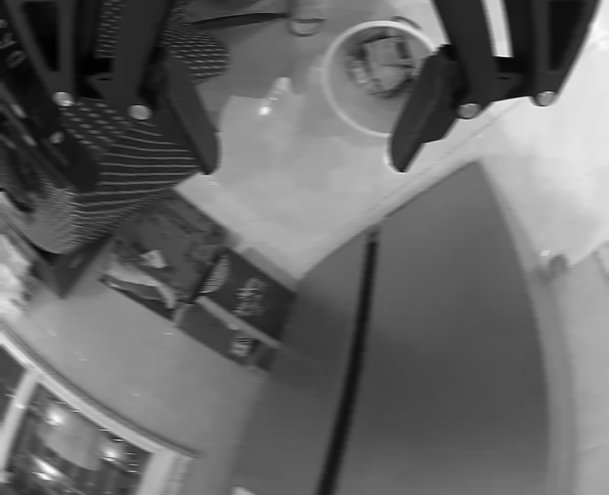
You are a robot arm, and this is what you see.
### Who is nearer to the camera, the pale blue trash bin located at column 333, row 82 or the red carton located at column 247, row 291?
The pale blue trash bin

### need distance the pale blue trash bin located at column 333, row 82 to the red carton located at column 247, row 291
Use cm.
99.7 centimeters

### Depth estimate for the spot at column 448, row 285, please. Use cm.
57.4 centimeters

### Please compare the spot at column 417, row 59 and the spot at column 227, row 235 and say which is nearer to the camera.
The spot at column 417, row 59

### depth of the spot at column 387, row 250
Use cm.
85.9 centimeters

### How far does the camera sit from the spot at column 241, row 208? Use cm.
116.2 centimeters

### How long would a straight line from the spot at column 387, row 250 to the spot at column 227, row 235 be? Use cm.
75.8 centimeters

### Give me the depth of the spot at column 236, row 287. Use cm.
127.9 centimeters

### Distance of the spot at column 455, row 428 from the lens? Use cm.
35.2 centimeters

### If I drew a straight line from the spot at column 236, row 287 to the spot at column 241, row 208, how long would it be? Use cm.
36.6 centimeters

